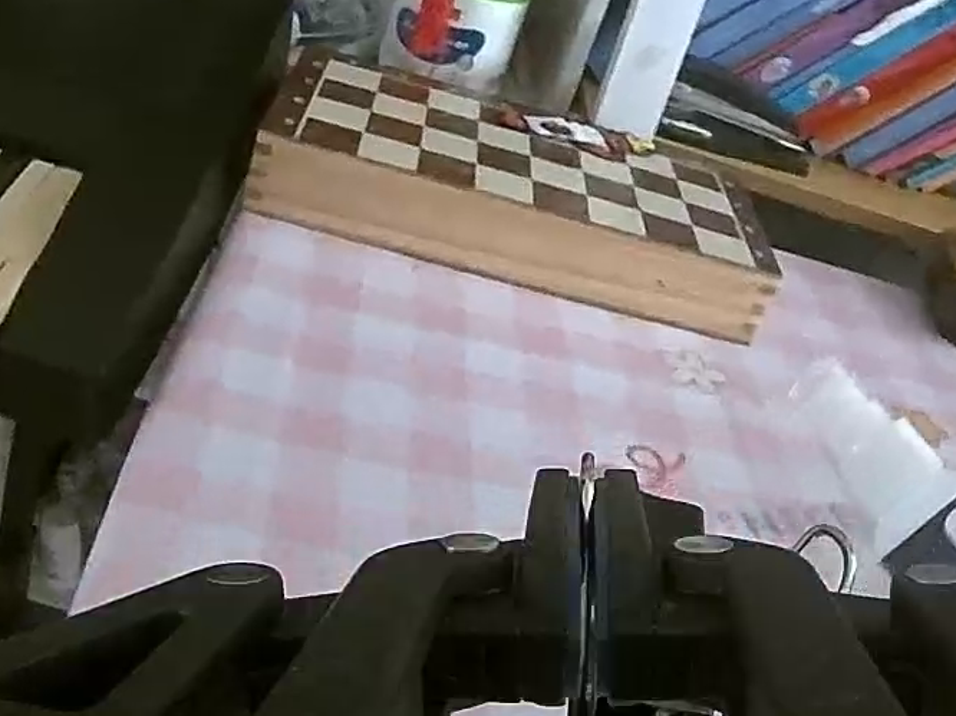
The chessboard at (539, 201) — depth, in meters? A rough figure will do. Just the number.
0.55

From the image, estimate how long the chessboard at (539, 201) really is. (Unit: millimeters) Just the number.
284

